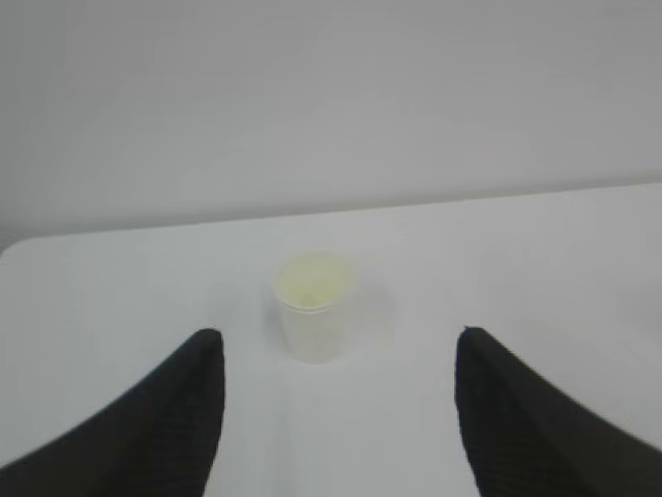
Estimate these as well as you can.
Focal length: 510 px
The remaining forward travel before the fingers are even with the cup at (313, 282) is 12 inches.
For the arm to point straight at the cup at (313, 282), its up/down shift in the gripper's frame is 5 inches down.
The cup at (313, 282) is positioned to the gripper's left.
